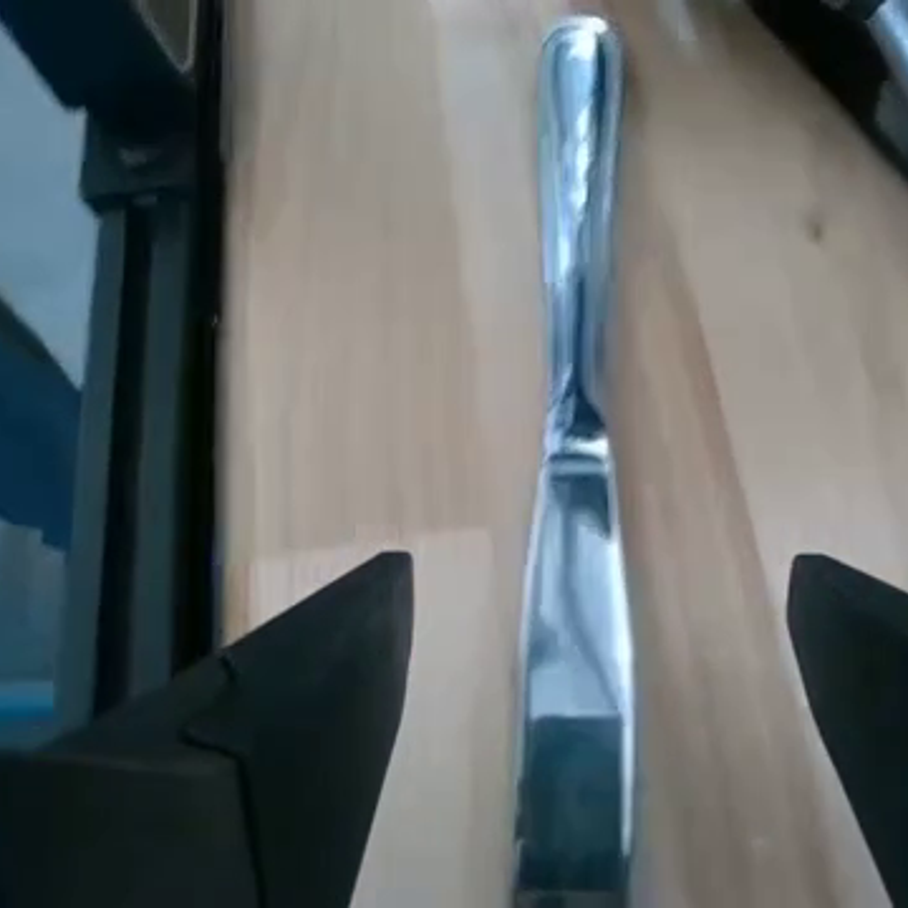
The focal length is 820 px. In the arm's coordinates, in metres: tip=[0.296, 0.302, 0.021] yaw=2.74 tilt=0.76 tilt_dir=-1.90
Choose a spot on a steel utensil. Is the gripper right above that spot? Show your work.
Steel utensil: pixel (571, 455)
Going straight down, the gripper lands at: (609, 633)
Error right in the image ~ -0.006 m
Error up in the image ~ 0.033 m
Image right, in the arm's axes = (cos(yaw), sin(yaw)) = (cos(2.74), sin(2.74)) = (-0.920, 0.391)
Image up, in the arm's axes = (-sin(yaw), cos(yaw)) = (-0.391, -0.920)
Move = error right * image right + error up * image up = -0.006 * (-0.920, 0.391) + 0.033 * (-0.391, -0.920) = (-0.007, -0.033) m
Goal = tip + move = (0.296, 0.302) + (-0.007, -0.033) = (0.289, 0.269) m
Length of the move = sqrt((-0.007)**2 + (-0.033)**2) = 0.034 m
Lined up (within 0.02 m)? 0.034 >= 0.02, so no
